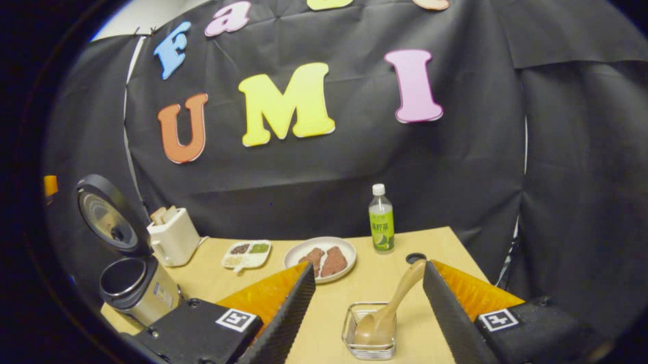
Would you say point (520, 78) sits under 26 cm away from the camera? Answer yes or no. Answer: no
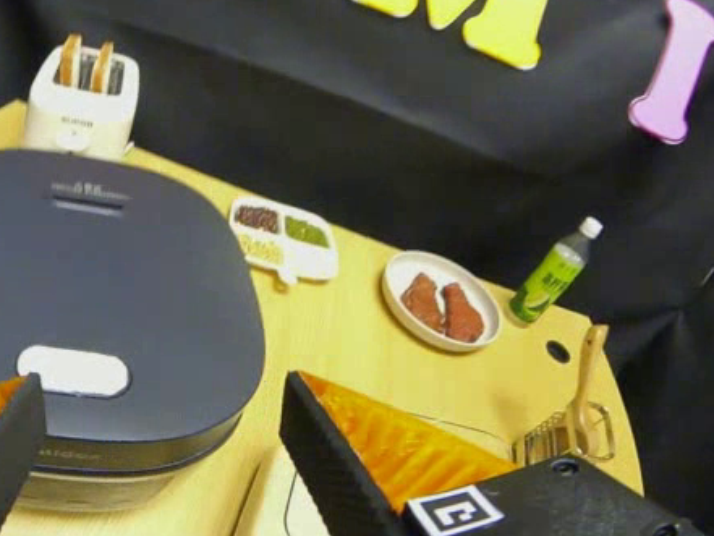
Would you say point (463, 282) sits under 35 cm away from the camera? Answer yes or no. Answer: no
